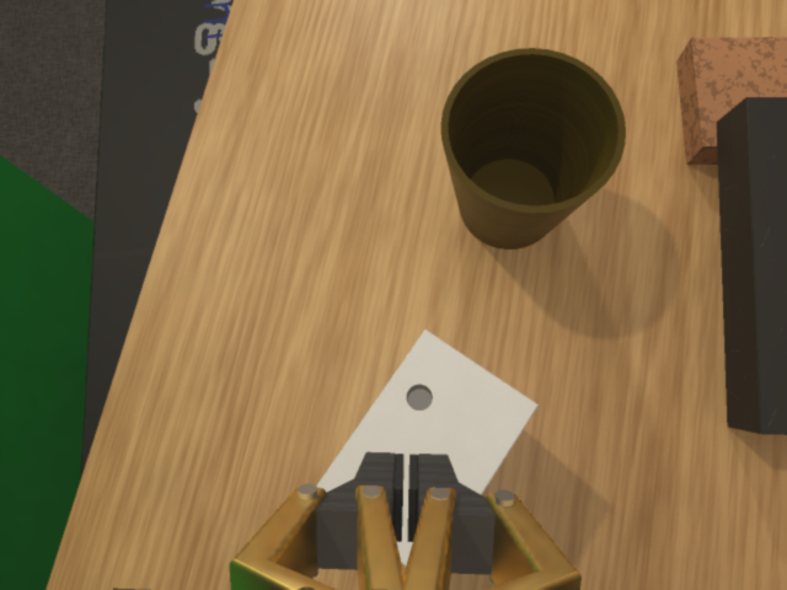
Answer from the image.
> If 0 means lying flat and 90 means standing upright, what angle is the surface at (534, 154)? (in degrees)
81
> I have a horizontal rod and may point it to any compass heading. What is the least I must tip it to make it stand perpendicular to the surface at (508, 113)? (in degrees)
9
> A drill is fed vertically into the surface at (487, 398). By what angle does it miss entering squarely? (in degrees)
0
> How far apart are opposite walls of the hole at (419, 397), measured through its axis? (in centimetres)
1.0
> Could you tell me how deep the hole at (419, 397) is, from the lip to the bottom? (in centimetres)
1.6
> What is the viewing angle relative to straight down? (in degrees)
15
